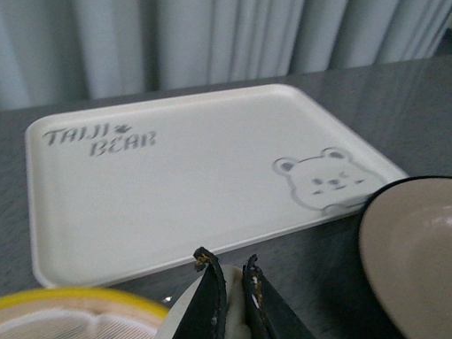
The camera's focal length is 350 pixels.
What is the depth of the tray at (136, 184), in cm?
38.1
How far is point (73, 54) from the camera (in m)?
0.49
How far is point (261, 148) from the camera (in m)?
0.44
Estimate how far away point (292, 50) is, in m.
0.61
